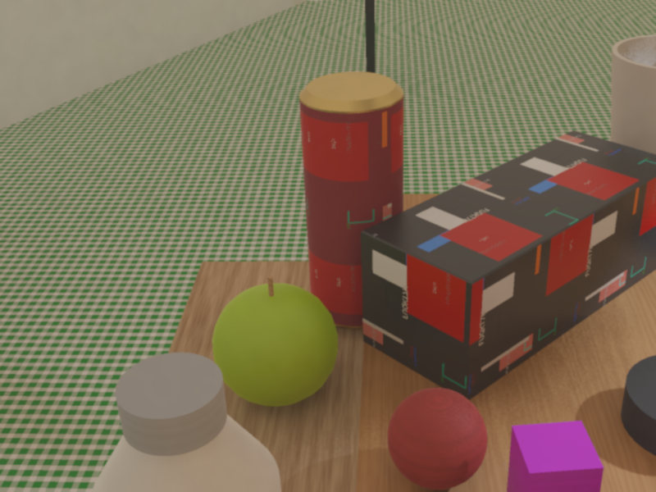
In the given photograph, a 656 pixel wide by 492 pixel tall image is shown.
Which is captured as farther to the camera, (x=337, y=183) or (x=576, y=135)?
(x=576, y=135)

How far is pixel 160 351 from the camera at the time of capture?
1959 millimetres

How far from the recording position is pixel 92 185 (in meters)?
2.755

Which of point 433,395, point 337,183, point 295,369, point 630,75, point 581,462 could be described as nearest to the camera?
point 581,462

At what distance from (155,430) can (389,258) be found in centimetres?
21.8

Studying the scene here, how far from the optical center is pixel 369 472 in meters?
0.389

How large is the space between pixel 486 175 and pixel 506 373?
116 millimetres

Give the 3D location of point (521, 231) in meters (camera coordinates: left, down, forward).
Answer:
(-0.097, -0.007, 0.435)

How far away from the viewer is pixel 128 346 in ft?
6.498

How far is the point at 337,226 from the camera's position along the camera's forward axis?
453mm

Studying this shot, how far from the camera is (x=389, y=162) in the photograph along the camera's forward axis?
0.441 meters

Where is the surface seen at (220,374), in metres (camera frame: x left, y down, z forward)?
(0.031, 0.036, 0.248)

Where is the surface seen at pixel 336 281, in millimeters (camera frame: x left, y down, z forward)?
(-5, 19, 470)

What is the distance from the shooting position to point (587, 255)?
0.462 meters

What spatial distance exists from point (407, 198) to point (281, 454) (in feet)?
0.895

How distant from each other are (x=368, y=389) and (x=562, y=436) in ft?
0.390

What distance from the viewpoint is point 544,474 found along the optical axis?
0.330 metres

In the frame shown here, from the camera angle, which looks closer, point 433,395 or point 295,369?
point 433,395

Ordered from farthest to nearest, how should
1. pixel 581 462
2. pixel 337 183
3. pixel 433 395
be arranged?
pixel 337 183 → pixel 433 395 → pixel 581 462

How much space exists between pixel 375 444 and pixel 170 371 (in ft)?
0.585

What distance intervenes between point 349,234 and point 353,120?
0.206 feet

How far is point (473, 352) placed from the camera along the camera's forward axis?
416 mm
